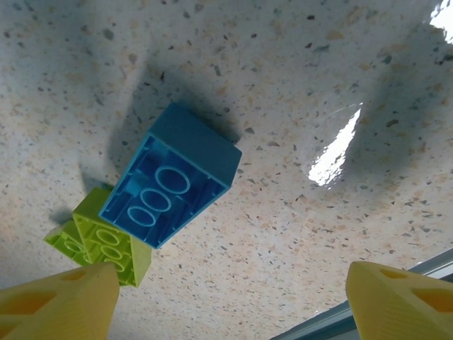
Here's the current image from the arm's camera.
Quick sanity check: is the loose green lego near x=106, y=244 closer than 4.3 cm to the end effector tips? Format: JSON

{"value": false}

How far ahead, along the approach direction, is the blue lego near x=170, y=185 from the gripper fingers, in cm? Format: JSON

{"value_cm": 2.0}

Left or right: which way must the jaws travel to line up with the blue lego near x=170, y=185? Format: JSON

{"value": "left"}

